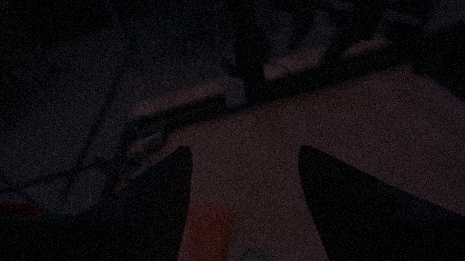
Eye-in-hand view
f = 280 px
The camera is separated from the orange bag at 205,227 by forty-four centimetres.
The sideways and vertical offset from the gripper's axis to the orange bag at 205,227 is four centimetres left and twenty-seven centimetres down.
